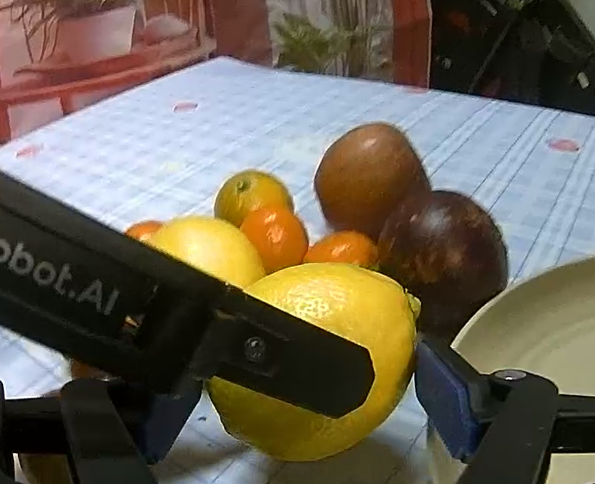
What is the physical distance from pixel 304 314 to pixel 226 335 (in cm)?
3.9

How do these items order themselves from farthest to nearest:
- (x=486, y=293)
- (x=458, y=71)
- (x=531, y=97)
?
(x=458, y=71), (x=531, y=97), (x=486, y=293)

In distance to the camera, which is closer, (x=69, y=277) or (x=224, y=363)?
(x=69, y=277)

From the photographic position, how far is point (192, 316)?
9.3 centimetres

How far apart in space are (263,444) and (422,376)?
0.160 ft

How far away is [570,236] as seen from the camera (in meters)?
0.294

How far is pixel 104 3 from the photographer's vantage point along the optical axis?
0.912 metres

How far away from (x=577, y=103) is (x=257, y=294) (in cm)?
109.2

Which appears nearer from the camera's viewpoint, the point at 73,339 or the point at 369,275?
the point at 73,339

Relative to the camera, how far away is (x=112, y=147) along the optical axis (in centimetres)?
47.7

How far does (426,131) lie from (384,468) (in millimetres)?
314

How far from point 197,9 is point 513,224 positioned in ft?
2.826

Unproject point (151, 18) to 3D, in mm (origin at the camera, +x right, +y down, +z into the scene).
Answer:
(-264, -399, 963)

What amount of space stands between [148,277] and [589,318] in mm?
204

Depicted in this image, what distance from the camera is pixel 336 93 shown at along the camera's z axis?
0.545 m

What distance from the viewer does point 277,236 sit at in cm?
26.5

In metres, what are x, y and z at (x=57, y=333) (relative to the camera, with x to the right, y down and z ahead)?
(-0.035, 0.014, 0.078)

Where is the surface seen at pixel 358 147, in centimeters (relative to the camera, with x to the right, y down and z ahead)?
(3.1, -4.7, 28.5)

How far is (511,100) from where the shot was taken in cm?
120.0

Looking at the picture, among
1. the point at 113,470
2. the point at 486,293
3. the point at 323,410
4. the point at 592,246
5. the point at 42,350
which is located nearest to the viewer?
the point at 113,470

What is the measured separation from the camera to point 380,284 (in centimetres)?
14.5

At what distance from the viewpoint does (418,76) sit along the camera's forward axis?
126.7 cm
